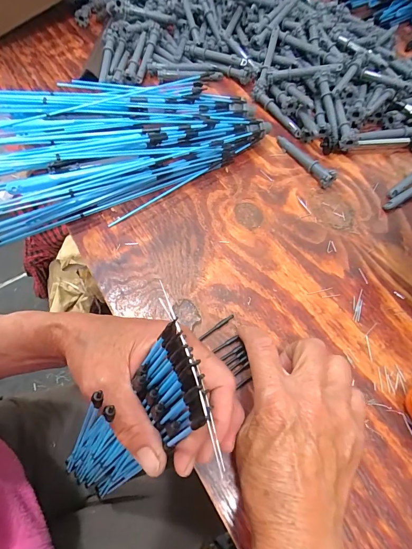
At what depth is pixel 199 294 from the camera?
30.2 centimetres

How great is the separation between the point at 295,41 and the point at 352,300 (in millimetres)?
400

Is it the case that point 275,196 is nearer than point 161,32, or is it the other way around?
point 275,196

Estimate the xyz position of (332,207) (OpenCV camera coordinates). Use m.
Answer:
(0.148, -0.078, 0.357)

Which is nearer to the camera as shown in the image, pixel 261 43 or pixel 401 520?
pixel 401 520

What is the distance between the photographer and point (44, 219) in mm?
327

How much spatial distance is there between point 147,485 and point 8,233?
15.05 inches

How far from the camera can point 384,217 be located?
13.99 inches

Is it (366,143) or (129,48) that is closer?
(366,143)

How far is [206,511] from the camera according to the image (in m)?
0.398

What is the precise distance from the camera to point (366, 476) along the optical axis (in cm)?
23.7

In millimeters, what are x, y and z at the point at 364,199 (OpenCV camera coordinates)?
(190, -90, 366)

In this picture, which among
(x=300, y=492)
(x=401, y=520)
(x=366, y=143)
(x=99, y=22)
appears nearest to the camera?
(x=300, y=492)

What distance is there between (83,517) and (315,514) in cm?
37.3

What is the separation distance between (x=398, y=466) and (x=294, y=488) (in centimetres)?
11.9

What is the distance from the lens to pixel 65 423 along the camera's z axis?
438mm

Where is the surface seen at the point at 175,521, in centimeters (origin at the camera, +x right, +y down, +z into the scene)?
(-3.9, 31.6, 39.1)

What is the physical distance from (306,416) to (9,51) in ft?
2.169

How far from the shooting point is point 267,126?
1.258 feet

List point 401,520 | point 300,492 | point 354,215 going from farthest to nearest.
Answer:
point 354,215 → point 401,520 → point 300,492

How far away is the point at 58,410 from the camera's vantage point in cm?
44.9

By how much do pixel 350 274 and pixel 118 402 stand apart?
0.838 feet

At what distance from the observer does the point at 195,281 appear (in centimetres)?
30.9
